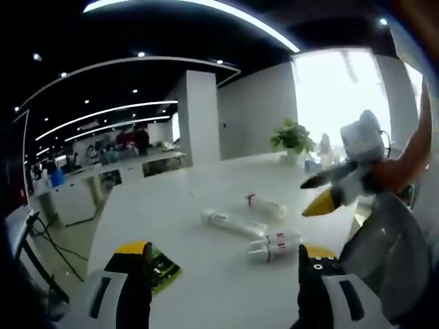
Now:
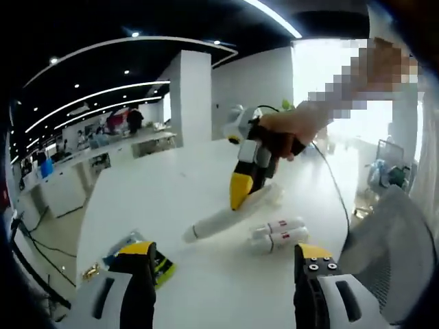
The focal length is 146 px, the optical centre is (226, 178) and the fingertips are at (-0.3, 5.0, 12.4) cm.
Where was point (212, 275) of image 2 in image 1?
[214, 279]
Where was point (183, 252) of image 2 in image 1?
[189, 260]
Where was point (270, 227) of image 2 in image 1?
[268, 239]
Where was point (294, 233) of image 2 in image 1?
[290, 244]
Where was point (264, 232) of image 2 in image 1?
[262, 243]
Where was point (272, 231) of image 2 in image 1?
[270, 242]
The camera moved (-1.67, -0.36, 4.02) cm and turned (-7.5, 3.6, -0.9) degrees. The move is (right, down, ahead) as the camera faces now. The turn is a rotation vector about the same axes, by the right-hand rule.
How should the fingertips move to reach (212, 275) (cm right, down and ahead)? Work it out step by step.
Same point in image 1: (214, 279)
Lens distortion: too large to triangulate
Estimated depth ≈ 20.0 cm
Right of the camera ≈ -2.3 cm
Down from the camera ≈ 15.8 cm
Offset = (right, down, depth) - fingertips = (-2.3, 15.8, 20.0) - (-0.3, 5.0, 12.4) = (-2.0, 10.8, 7.6) cm
Between the fingers? no
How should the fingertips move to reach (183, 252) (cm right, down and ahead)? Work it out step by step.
Same point in image 1: (189, 260)
Lens distortion: too large to triangulate
Estimated depth ≈ 24.3 cm
Right of the camera ≈ -8.2 cm
Down from the camera ≈ 14.1 cm
Offset = (right, down, depth) - fingertips = (-8.2, 14.1, 24.3) - (-0.3, 5.0, 12.4) = (-7.9, 9.1, 11.9) cm
Between the fingers? no
